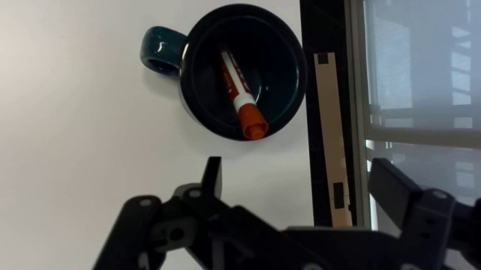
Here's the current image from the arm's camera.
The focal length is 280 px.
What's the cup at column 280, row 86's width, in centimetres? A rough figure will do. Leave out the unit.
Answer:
10
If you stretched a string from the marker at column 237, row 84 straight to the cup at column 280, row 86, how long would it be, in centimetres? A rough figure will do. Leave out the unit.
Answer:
5
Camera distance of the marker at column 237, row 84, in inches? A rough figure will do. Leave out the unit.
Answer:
9
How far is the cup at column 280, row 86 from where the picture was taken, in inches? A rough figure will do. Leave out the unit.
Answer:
10
